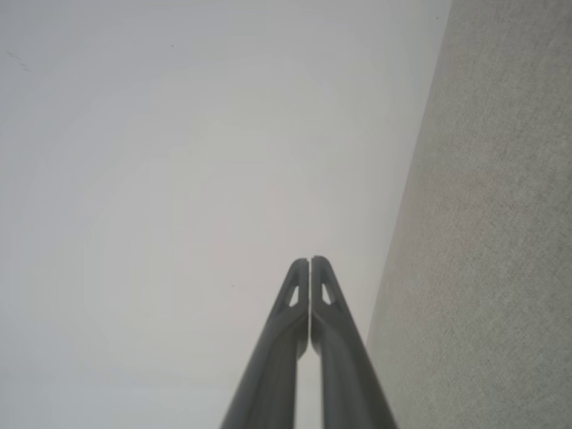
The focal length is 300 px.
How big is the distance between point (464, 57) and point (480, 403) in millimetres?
278

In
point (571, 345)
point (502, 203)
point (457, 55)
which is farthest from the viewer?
point (457, 55)

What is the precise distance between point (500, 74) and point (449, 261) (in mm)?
150

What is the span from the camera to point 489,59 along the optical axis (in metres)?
0.209

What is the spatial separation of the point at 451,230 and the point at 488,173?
0.214 feet

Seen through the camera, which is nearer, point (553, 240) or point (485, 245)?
point (553, 240)

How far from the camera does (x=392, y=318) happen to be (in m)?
0.406

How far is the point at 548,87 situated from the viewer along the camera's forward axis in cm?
15.2

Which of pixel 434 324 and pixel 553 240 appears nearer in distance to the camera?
pixel 553 240

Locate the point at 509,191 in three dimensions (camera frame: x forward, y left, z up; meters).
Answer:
(0.180, -0.143, 0.015)

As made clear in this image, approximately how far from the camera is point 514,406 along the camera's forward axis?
171 mm

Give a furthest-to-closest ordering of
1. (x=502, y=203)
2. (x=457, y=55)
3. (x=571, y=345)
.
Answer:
(x=457, y=55) → (x=502, y=203) → (x=571, y=345)

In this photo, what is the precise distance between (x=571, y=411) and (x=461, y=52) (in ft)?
0.893

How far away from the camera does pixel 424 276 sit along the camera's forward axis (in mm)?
302

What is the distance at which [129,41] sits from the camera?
431 mm

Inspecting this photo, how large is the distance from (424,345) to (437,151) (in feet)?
0.650

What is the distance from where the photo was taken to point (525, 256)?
0.166 m

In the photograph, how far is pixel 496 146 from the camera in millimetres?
195

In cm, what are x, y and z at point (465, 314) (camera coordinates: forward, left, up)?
(22.4, -14.1, -7.9)

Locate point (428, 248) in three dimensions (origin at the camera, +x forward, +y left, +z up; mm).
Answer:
(296, -146, -35)

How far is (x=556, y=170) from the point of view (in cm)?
14.6

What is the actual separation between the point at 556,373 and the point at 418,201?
215 mm

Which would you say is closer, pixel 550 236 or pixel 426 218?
pixel 550 236
